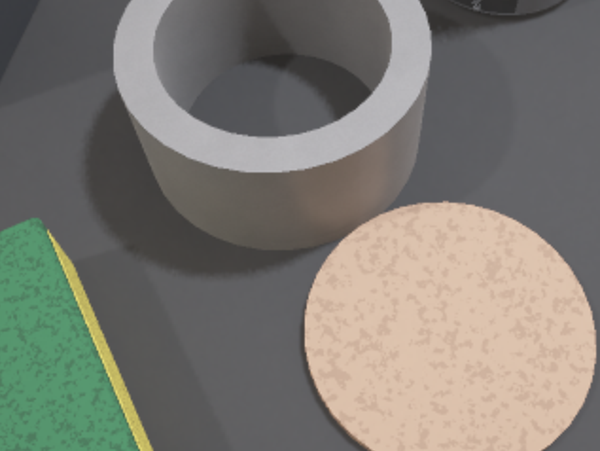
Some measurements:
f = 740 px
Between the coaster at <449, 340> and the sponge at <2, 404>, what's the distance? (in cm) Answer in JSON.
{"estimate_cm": 13.1}
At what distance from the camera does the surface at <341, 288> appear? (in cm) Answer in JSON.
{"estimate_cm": 24.3}
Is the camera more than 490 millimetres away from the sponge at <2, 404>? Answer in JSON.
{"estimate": false}
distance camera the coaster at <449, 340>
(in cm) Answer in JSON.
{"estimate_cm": 23.2}
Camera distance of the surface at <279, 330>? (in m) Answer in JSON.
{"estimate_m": 0.242}
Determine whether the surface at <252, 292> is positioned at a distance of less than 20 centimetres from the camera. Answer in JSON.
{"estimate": false}
